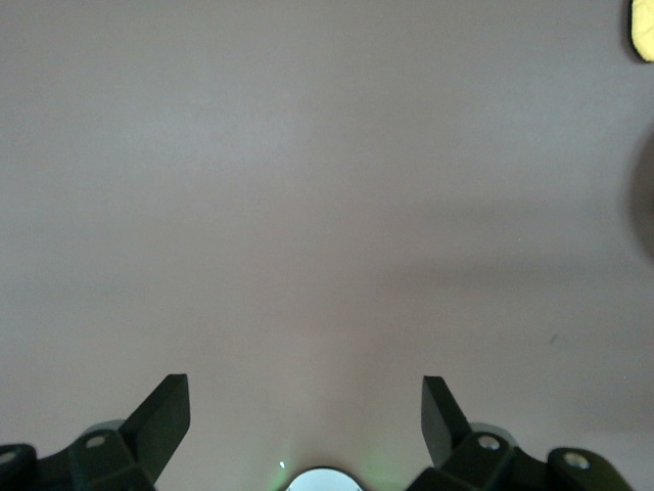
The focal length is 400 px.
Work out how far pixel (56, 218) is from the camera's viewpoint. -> 25.1 in
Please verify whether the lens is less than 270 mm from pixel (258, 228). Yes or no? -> No
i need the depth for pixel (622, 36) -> 21.5 in
